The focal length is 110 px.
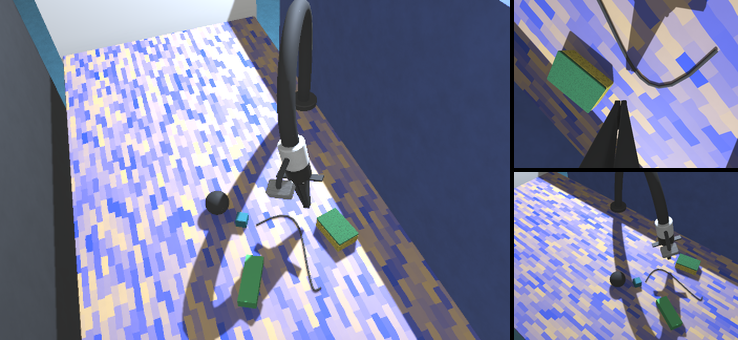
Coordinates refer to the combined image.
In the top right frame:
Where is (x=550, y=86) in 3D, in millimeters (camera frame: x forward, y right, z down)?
(247, -167, 6)

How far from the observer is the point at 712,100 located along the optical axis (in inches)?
6.60

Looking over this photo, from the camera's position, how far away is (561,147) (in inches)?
14.84

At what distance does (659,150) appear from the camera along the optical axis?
0.220 m

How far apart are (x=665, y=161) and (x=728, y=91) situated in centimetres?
17.1

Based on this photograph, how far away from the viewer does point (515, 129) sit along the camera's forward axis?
0.320 meters

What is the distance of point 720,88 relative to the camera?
0.160 meters

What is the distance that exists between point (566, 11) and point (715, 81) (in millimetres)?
254

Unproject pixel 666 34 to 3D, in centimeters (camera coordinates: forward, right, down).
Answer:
(15.8, 5.6, -7.0)

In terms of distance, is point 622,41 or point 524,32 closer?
point 622,41

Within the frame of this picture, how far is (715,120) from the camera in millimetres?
175

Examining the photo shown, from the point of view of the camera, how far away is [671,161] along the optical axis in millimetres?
220

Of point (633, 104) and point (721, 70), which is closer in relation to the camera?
point (721, 70)

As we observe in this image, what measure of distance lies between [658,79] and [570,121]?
0.221 meters

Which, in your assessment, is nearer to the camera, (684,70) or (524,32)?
(684,70)

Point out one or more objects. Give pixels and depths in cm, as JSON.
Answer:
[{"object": "sponge", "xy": [579, 79], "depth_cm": 17.7}]

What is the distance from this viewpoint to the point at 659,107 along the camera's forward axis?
19.3 centimetres

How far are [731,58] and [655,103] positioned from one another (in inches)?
4.67
